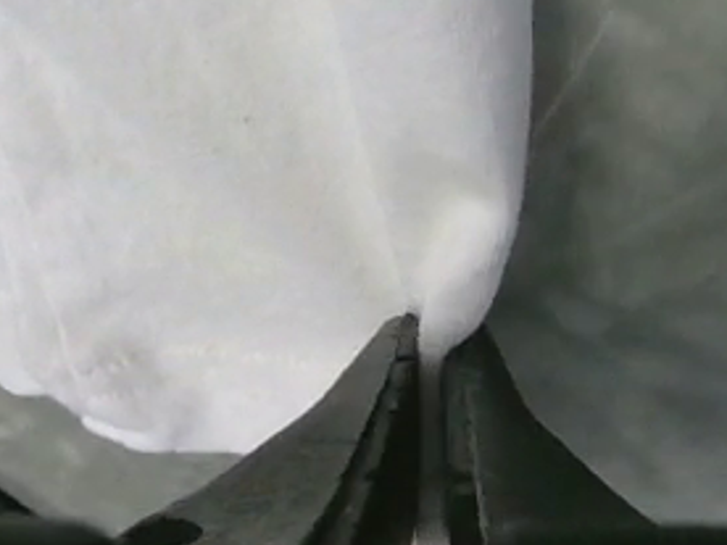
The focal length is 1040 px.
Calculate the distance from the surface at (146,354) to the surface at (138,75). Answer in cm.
About 5.8 centimeters.
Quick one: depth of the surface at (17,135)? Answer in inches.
Roughly 6.6 inches.
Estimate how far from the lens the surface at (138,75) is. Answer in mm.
Approximately 146 millimeters.
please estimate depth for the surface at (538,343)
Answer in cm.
Maybe 15.1 centimeters.
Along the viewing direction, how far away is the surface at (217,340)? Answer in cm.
17.6 centimeters.
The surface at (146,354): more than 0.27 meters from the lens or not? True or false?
false
